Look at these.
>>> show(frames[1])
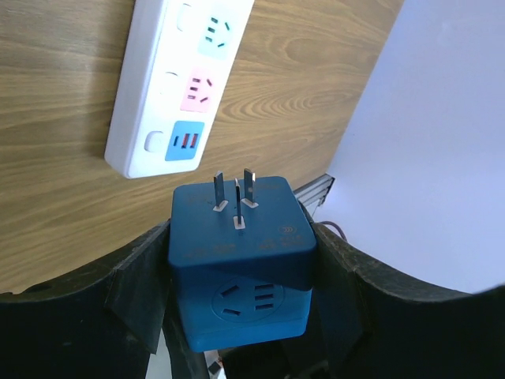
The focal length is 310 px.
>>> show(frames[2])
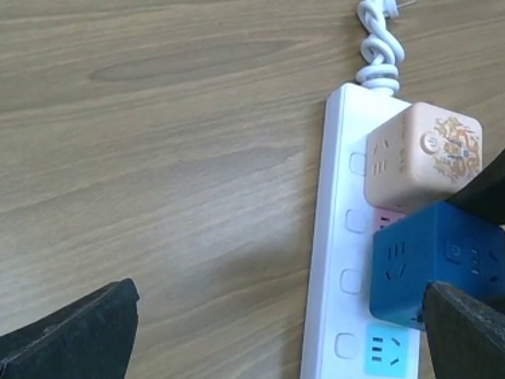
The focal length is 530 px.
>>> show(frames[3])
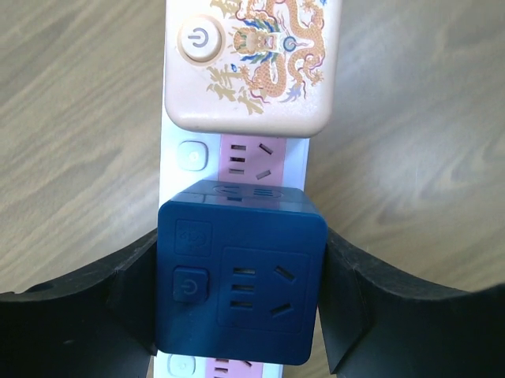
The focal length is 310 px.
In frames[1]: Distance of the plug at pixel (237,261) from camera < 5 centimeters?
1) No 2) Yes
1
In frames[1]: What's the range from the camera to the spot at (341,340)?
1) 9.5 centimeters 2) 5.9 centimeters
1
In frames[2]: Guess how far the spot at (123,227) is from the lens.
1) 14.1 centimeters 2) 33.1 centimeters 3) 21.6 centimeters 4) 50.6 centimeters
2
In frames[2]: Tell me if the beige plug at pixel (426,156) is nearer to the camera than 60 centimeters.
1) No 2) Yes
2
